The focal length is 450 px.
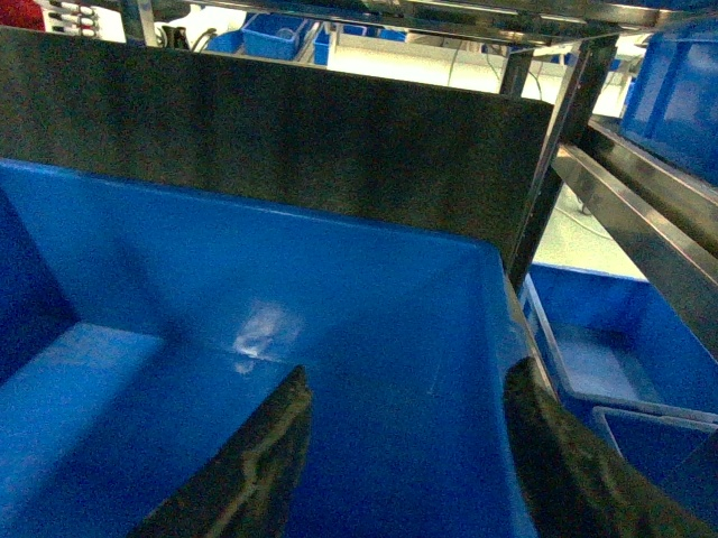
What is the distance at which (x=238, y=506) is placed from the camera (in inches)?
2.44

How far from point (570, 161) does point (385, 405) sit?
1.508 feet

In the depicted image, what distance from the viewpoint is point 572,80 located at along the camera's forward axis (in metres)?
0.673

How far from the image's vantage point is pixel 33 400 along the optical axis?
1.258 ft

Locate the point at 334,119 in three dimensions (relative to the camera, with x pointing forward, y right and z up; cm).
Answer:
(34.2, -2.3, 11.6)

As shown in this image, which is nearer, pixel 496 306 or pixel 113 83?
pixel 496 306

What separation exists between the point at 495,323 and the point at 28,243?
0.423 meters

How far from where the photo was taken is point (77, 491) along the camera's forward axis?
328 mm

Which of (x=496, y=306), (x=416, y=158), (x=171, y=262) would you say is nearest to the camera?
(x=496, y=306)

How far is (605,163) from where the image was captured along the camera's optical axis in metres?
0.629

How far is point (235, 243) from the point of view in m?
0.384

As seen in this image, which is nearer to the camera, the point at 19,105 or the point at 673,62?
the point at 19,105

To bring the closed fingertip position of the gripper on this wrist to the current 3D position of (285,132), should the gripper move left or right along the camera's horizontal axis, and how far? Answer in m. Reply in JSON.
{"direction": "left", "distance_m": 0.071}

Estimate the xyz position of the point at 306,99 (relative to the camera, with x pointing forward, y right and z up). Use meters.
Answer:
(0.339, -0.044, 0.130)

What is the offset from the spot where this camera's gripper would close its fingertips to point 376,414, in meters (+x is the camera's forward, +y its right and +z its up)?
(0.299, 0.001, -0.103)

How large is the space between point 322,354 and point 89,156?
0.269 metres

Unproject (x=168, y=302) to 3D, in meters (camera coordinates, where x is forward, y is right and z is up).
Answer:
(0.430, -0.187, -0.028)

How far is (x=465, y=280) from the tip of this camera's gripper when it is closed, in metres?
0.268

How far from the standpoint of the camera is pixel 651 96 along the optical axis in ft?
2.351

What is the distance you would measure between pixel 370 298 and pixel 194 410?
0.598ft

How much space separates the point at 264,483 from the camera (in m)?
0.066

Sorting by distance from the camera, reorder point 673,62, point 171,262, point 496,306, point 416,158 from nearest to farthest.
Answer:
1. point 496,306
2. point 416,158
3. point 171,262
4. point 673,62

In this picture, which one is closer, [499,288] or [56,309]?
[499,288]

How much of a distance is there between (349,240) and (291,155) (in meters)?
0.082

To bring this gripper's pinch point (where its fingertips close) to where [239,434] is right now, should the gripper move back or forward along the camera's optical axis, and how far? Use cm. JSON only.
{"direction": "back", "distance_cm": 2.1}

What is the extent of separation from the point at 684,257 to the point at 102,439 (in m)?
0.486

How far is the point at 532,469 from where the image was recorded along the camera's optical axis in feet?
0.256
